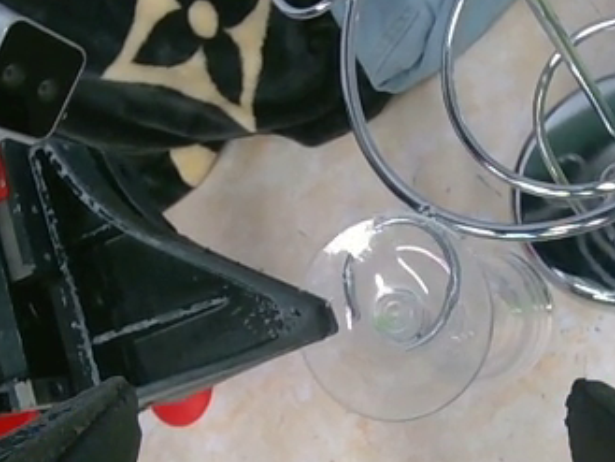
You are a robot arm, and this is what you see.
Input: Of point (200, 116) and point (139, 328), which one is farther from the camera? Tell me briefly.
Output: That's point (200, 116).
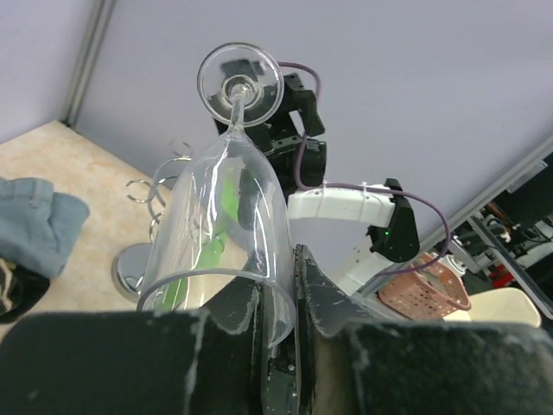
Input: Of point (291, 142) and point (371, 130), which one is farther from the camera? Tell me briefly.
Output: That's point (371, 130).
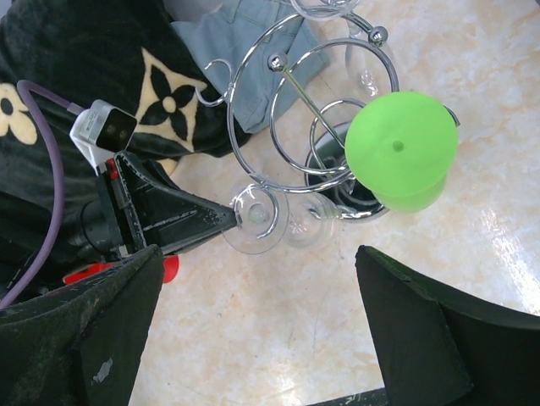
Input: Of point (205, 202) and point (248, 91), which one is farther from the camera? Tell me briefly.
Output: That's point (248, 91).
